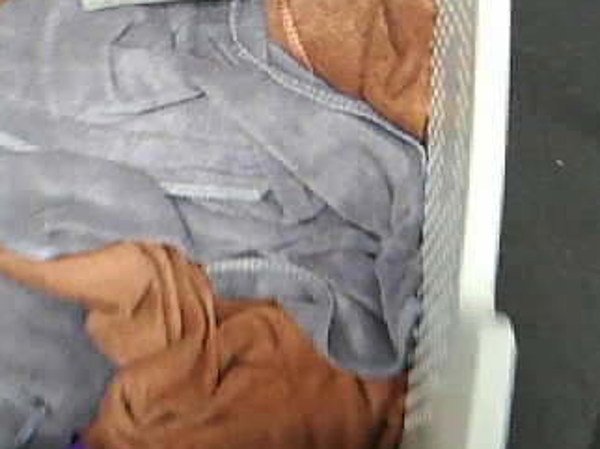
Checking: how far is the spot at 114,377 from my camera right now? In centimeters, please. Approx. 39.6 cm.
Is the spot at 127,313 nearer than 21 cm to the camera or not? Nope.
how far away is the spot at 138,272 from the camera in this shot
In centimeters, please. Approx. 40.8 cm.
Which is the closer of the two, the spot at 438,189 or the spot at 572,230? The spot at 438,189.
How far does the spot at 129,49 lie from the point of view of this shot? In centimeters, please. Approx. 42.9 cm.
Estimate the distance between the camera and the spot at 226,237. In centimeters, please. Approx. 42.9 cm.
